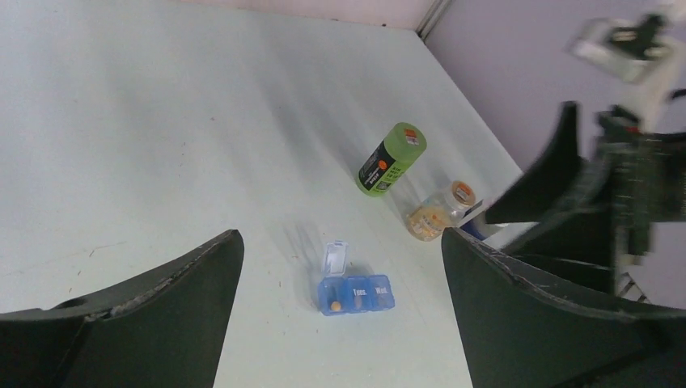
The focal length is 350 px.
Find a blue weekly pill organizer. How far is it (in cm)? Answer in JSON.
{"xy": [356, 294], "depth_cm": 37.8}
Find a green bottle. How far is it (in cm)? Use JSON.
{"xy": [401, 147], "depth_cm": 42.5}
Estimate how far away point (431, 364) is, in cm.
39.7
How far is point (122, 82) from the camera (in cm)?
42.3
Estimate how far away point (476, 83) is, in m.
0.85
